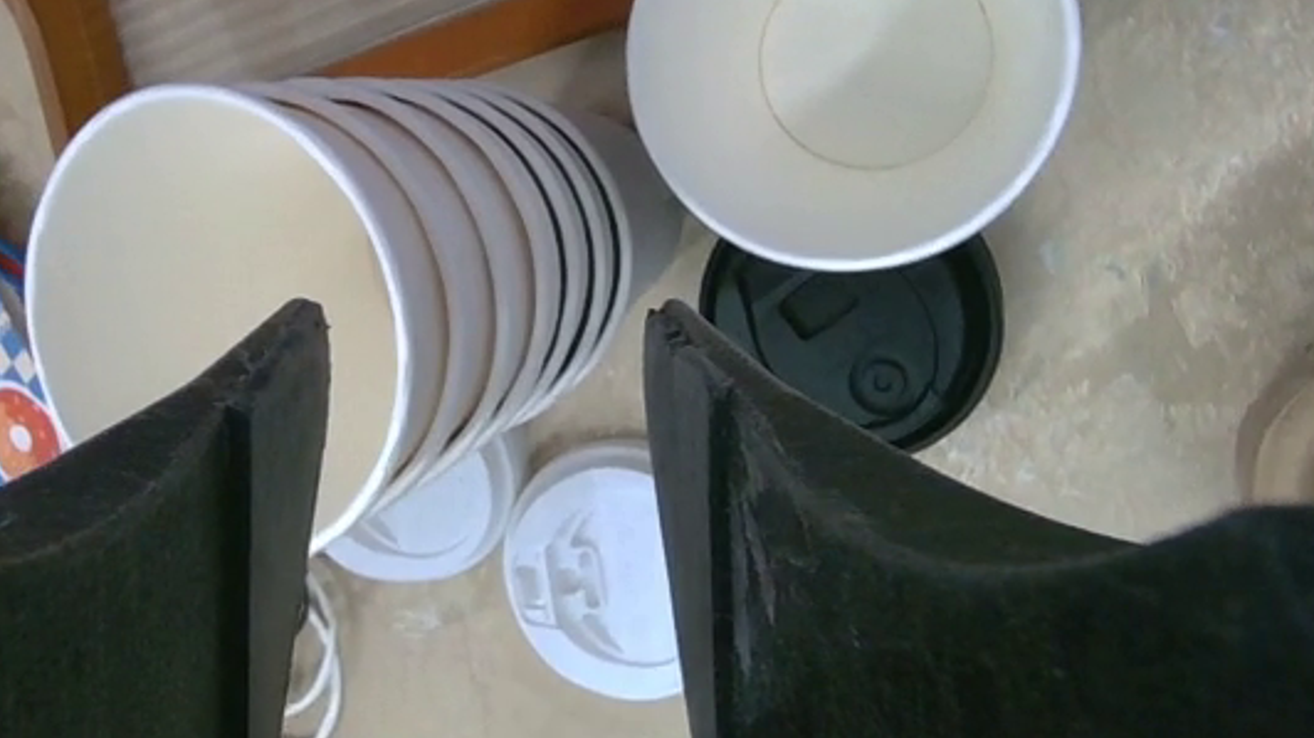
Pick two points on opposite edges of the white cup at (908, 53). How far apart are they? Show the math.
True size ≈ 8.8 cm
Edges: (628, 53), (1078, 53)
Apparent size = 1078 - 628 = 450 px
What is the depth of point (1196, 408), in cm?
31.2
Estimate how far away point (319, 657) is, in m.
0.452
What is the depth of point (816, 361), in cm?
31.7
